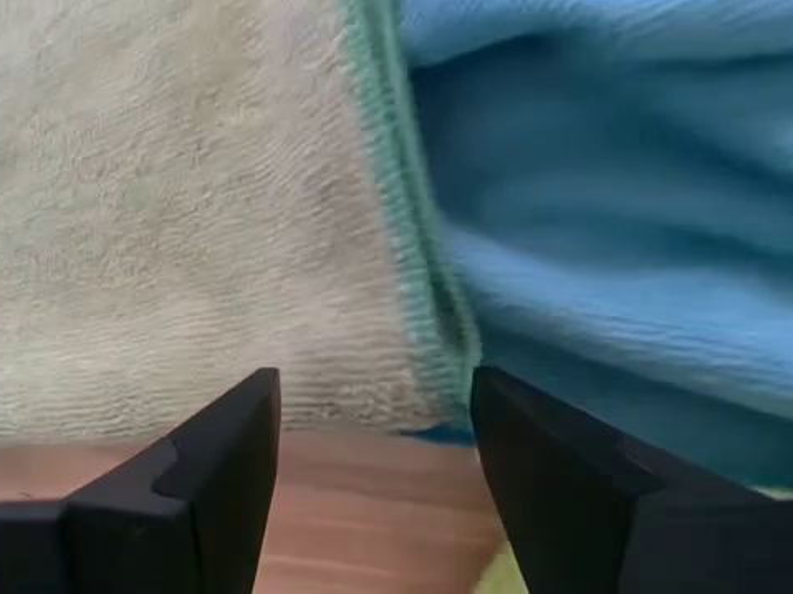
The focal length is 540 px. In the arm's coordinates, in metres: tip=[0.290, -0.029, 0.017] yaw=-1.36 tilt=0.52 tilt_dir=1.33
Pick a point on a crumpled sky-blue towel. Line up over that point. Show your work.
Crumpled sky-blue towel: pixel (619, 197)
Where the gripper would land: (381, 388)
Gap right in the image: about 0.041 m
Gap up in the image: about 0.038 m
Image right, in the arm's axes = (cos(yaw), sin(yaw)) = (cos(-1.36), sin(-1.36)) = (0.209, -0.978)
Image up, in the arm's axes = (-sin(yaw), cos(yaw)) = (0.978, 0.209)
Move = gap right * image right + gap up * image up = 0.041 * (0.209, -0.978) + 0.038 * (0.978, 0.209) = (0.046, -0.032) m
Goal = tip + move = (0.290, -0.029) + (0.046, -0.032) = (0.336, -0.061) m
Length of the move = sqrt(0.046^2 + (-0.032)^2) = 0.056 m
Lined up before the move (within 0.02 m)? 0.056 >= 0.02, so no
